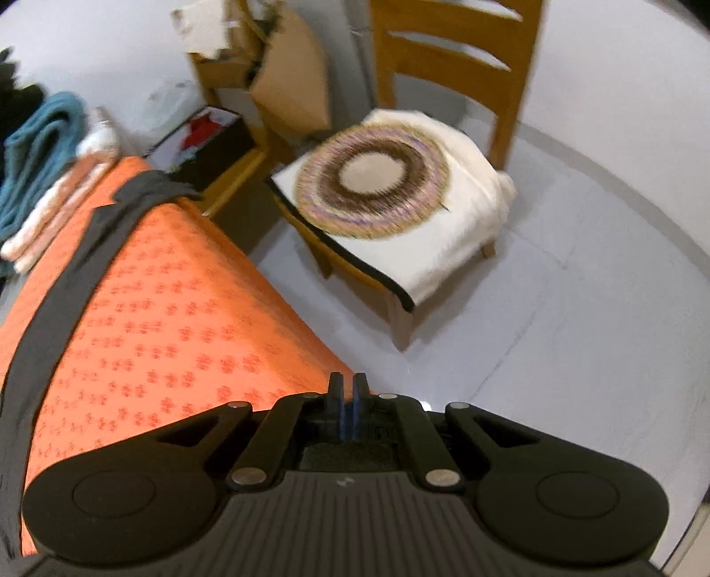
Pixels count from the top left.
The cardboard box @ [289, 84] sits 63.0 centimetres from the camera.
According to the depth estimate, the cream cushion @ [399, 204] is 62.7 centimetres from the camera.
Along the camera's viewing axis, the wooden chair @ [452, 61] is 52.3 centimetres out.
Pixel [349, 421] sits 9.4 centimetres from the camera.
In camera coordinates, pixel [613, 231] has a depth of 93.3 centimetres.
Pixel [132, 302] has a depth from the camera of 24.3 centimetres.
